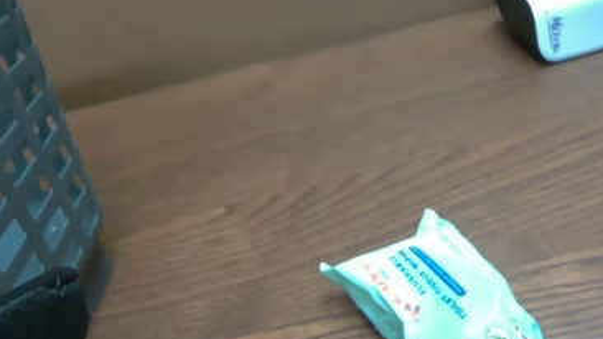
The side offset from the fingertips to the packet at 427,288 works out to three centimetres to the right.
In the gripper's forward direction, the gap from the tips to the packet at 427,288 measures twelve centimetres.
